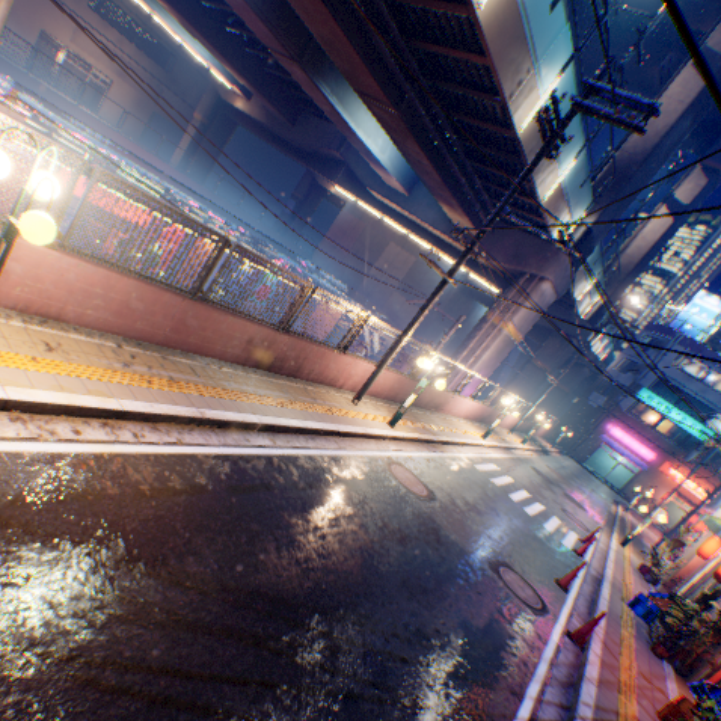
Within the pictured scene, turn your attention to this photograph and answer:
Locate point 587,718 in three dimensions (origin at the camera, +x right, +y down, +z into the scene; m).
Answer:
(3.19, 5.08, 6.64)

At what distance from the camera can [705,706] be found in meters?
7.40

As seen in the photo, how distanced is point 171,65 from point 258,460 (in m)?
52.9

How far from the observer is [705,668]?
425 inches

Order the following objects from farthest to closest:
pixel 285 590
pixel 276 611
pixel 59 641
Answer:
pixel 285 590 → pixel 276 611 → pixel 59 641

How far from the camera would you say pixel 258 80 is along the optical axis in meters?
31.1

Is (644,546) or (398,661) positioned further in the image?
(644,546)

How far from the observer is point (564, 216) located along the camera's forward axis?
23892mm

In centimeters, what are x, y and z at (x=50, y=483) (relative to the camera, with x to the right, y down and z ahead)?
(-303, 121, 440)

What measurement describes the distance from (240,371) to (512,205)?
18.6 meters

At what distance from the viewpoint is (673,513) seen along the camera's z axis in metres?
50.6

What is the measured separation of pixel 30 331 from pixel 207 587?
4210 mm

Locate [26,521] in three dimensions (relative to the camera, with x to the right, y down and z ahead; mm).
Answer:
(-2905, 1401, 3868)

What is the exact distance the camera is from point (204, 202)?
26.1 m

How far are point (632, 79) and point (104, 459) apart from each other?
44310 millimetres

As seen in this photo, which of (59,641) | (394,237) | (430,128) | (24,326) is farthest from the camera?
(394,237)

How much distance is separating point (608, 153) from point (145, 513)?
24.1 meters

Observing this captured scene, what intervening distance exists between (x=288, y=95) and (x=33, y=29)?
76.3 feet

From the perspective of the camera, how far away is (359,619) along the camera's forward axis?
565 cm

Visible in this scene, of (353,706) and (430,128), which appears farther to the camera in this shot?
(430,128)

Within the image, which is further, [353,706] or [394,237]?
[394,237]

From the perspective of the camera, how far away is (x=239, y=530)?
18.5ft

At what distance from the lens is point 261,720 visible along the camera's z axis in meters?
3.67
